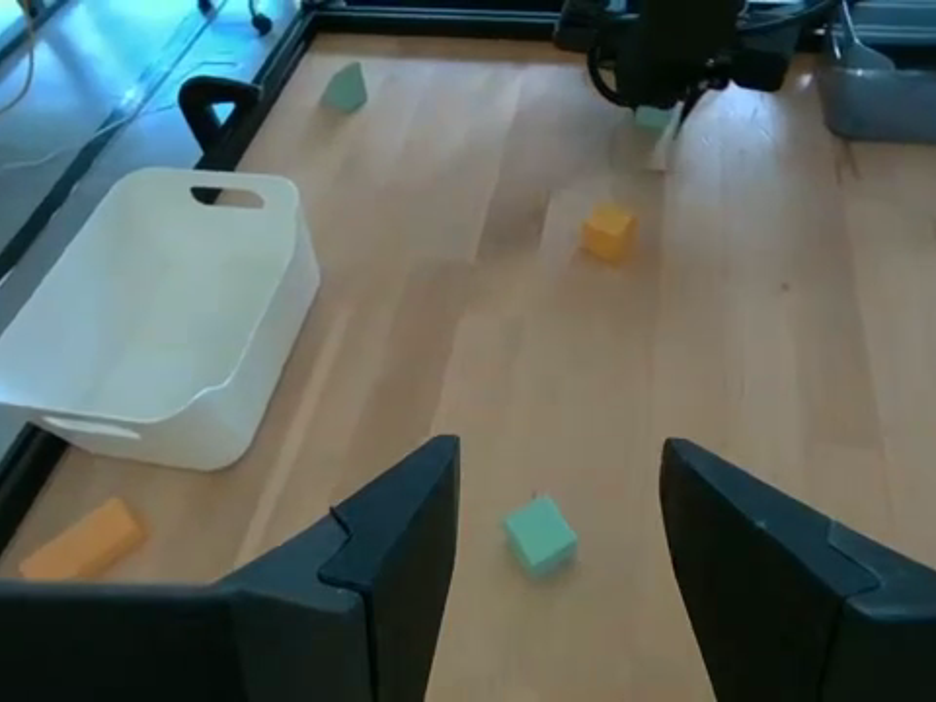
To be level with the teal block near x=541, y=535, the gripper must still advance 0.196 m.
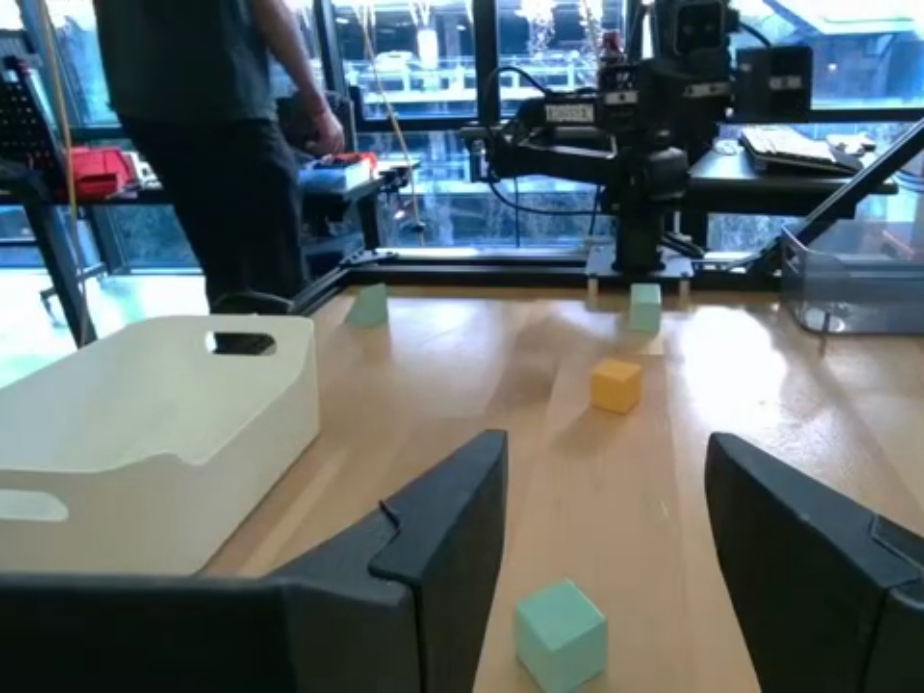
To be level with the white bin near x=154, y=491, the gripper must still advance 0.162 m.
